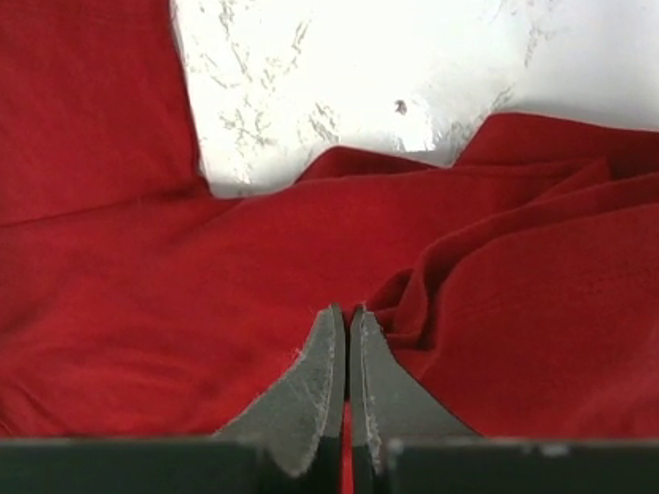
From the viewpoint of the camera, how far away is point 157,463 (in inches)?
1.35

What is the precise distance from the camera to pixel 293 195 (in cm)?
27.0

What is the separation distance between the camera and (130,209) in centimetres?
34.0

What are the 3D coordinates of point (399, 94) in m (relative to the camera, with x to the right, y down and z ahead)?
(0.030, -0.064, 0.258)

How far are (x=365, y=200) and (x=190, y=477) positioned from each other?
0.222 m

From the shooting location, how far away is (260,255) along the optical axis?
298mm

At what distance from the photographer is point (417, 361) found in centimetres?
21.1

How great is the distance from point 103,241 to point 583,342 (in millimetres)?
266

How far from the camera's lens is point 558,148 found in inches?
8.86

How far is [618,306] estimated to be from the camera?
0.689 feet

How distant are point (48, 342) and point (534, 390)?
32.6 cm

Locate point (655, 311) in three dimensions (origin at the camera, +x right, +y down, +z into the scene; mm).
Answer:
(113, 22, 210)

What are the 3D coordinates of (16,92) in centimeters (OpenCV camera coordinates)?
(-17.9, -8.9, 36.1)

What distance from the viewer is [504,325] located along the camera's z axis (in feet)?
0.705

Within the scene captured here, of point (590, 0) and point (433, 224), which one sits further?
point (433, 224)

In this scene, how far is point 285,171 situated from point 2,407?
32.7cm

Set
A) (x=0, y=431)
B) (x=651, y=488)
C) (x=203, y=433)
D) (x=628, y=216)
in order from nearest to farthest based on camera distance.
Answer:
(x=651, y=488) < (x=628, y=216) < (x=203, y=433) < (x=0, y=431)

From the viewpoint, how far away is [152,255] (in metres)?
0.341

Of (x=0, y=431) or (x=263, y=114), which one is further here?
(x=0, y=431)

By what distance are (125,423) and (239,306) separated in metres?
0.153

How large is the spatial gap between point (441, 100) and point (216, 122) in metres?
0.116

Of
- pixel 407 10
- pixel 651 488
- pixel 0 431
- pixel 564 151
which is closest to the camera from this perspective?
pixel 651 488

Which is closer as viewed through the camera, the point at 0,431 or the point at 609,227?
the point at 609,227
